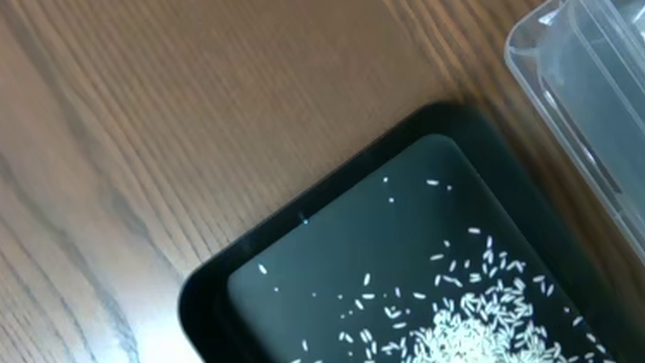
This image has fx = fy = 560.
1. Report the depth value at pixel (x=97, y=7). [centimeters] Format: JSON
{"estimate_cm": 34.3}
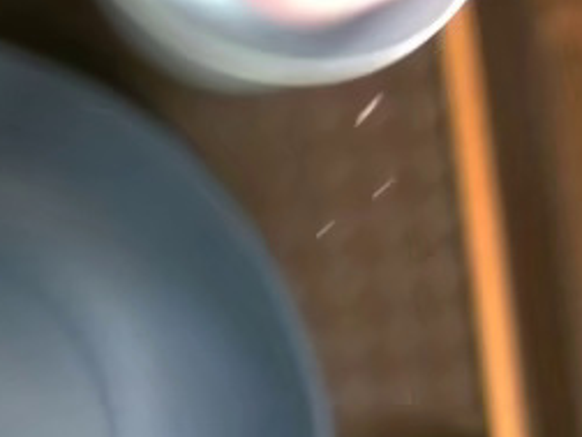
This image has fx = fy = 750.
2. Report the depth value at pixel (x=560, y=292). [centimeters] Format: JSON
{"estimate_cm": 26.8}
